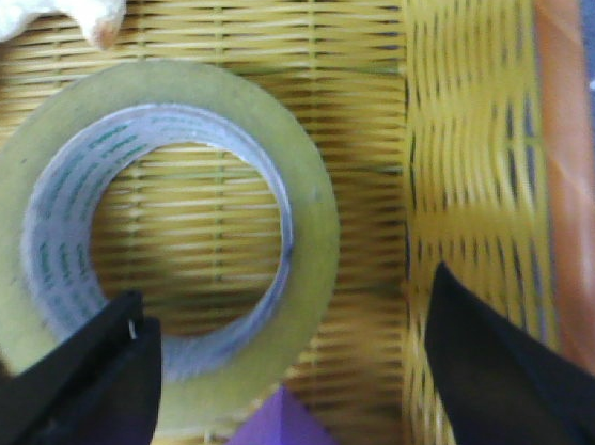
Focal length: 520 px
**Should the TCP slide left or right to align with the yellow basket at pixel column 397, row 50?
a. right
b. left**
a

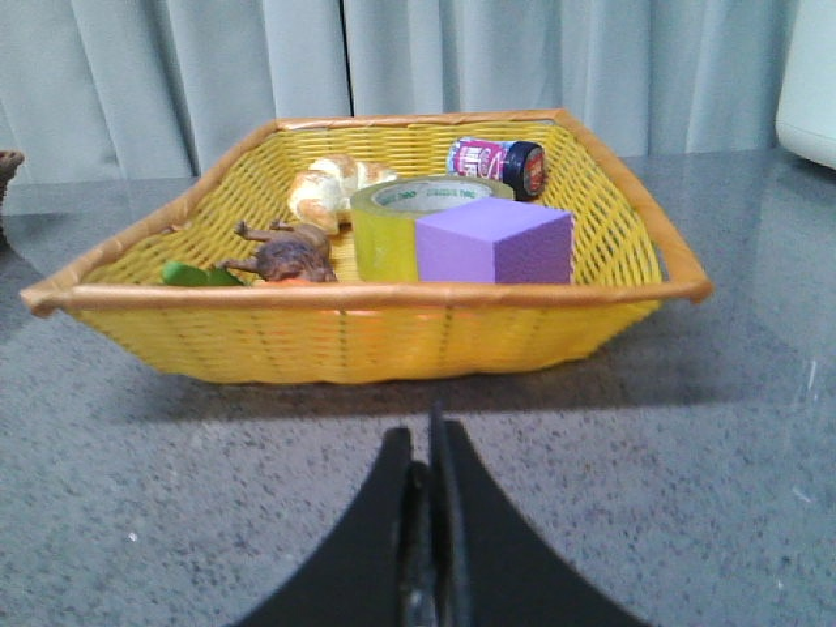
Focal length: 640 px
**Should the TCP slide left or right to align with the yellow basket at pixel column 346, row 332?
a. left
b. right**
a

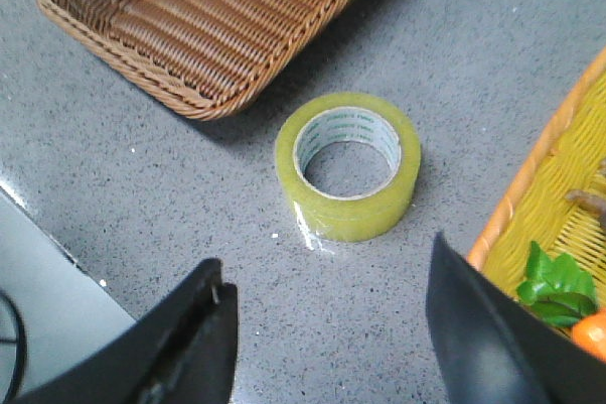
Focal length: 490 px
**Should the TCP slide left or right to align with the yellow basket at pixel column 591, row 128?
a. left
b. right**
b

